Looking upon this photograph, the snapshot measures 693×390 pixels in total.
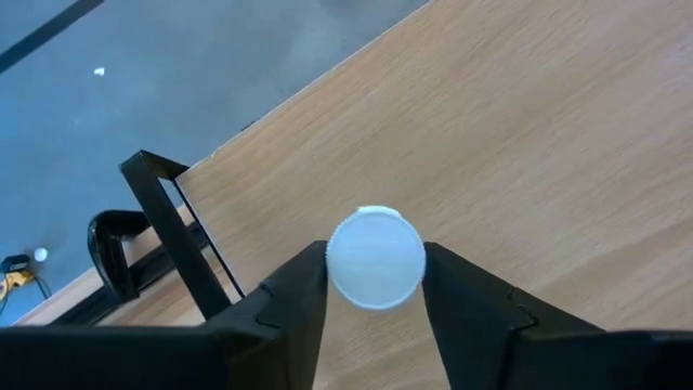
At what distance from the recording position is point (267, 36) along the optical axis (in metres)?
1.194

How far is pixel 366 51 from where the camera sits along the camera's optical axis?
0.532ft

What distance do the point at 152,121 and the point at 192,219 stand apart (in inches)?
49.50

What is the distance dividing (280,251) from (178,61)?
131.7 centimetres

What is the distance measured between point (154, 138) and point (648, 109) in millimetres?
1331

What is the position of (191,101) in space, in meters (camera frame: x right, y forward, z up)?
(-0.542, 1.199, 0.332)

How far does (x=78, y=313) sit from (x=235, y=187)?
250mm

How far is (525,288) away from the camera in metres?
0.143

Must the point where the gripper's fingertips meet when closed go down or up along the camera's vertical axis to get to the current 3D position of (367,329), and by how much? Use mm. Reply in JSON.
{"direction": "down", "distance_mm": 36}

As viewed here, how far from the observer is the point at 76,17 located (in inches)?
51.06

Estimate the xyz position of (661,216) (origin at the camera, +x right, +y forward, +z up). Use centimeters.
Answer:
(12.6, 14.0, -0.7)

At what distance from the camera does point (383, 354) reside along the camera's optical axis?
14.4 cm

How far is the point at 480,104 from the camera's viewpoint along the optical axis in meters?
0.154

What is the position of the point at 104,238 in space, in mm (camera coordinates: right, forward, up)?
(-199, 283, -33)

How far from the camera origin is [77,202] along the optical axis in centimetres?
120.8

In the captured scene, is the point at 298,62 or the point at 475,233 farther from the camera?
the point at 298,62

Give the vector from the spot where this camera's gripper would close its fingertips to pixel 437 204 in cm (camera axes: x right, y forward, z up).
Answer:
(2.8, 4.1, 1.6)

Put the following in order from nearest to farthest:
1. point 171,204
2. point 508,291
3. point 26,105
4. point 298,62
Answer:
1. point 508,291
2. point 171,204
3. point 298,62
4. point 26,105

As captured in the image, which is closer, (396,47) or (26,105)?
(396,47)

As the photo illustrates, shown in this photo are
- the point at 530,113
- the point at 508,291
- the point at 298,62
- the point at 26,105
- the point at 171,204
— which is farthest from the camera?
the point at 26,105

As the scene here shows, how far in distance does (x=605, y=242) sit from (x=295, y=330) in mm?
139

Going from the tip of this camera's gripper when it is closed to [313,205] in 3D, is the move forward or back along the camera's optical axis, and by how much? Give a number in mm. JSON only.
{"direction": "forward", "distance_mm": 45}

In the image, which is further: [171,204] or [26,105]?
[26,105]

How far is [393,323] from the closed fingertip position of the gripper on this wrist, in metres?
0.049

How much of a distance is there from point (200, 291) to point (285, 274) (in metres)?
0.059

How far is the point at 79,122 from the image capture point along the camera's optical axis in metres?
1.246

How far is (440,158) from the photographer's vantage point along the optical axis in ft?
0.501
